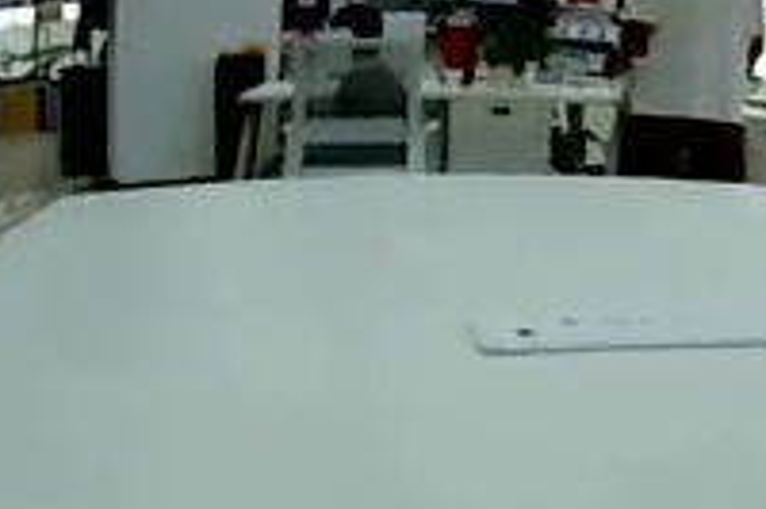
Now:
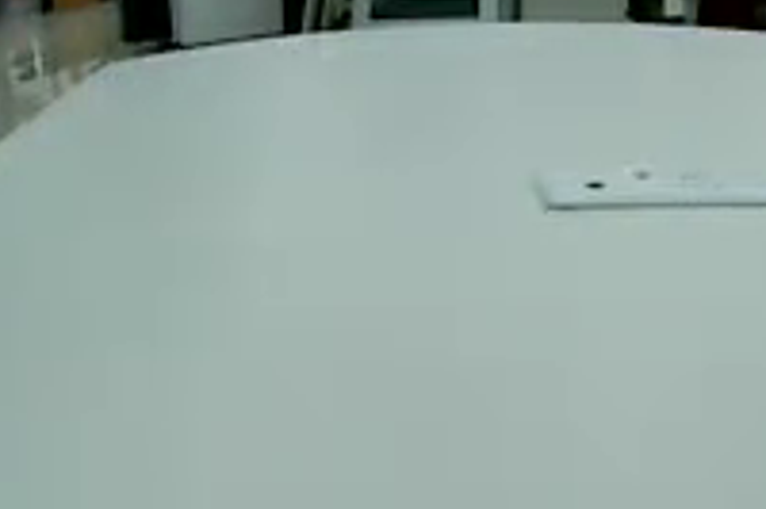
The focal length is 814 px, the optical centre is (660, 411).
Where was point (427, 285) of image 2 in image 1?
[371, 421]
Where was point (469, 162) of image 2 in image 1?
[405, 307]
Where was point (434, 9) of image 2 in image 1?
[364, 157]
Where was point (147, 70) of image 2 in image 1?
[93, 207]
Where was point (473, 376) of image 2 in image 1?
[418, 504]
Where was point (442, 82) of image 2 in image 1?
[377, 230]
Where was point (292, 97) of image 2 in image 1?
[235, 241]
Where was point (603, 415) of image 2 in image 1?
out of view
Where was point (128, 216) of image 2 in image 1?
[82, 347]
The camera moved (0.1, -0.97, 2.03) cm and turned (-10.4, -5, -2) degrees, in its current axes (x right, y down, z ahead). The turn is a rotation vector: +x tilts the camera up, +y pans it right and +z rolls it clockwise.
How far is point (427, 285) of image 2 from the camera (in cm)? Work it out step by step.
Match in image 1: (371, 421)
Lens distortion: too large to triangulate
Estimated depth ≈ 31.7 cm
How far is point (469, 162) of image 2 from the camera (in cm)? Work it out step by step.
Match in image 1: (405, 307)
Lens distortion: too large to triangulate
Estimated depth ≈ 43.9 cm
